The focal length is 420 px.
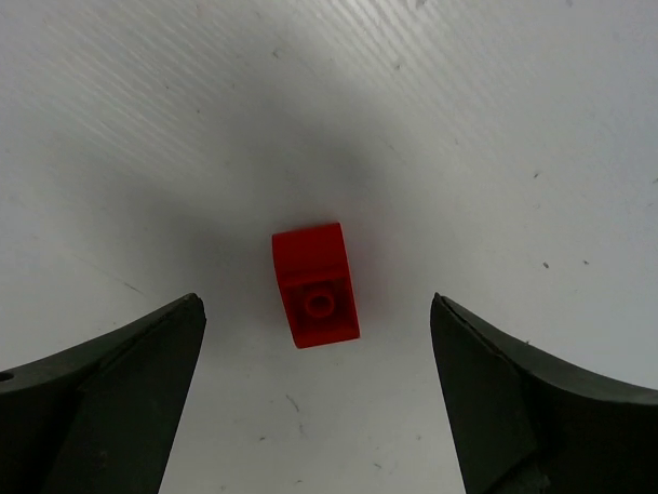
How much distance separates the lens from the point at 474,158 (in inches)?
7.42

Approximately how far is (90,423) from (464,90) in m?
0.170

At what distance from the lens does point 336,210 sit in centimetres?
19.6

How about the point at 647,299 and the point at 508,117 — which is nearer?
the point at 508,117

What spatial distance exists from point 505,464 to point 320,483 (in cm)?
24.5

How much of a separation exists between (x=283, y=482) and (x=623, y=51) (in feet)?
1.016

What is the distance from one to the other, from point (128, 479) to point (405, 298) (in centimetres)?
15.6

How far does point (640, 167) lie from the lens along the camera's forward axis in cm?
19.6

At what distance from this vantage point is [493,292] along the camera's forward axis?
0.224 m

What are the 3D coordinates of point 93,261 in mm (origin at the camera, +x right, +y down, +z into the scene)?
(-111, 7, 200)

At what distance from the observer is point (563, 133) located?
18.6cm

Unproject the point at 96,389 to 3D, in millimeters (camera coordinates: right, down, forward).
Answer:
(-45, 28, 82)

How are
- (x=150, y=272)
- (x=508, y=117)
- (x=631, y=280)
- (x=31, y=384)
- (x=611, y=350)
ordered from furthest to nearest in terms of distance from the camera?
(x=611, y=350) > (x=631, y=280) > (x=150, y=272) > (x=508, y=117) > (x=31, y=384)

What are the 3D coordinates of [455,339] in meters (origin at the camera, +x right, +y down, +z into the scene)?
(0.036, 0.026, 0.118)

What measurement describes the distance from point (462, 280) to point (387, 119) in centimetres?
9.4

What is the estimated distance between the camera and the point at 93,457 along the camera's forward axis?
81 mm

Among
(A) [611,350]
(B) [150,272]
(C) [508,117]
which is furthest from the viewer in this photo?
(A) [611,350]

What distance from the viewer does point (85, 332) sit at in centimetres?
21.8

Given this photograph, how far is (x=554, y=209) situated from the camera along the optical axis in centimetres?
20.3

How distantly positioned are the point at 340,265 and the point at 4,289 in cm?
16.3

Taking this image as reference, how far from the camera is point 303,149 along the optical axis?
18.2cm

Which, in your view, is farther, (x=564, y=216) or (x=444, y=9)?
(x=564, y=216)

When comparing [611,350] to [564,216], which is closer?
[564,216]
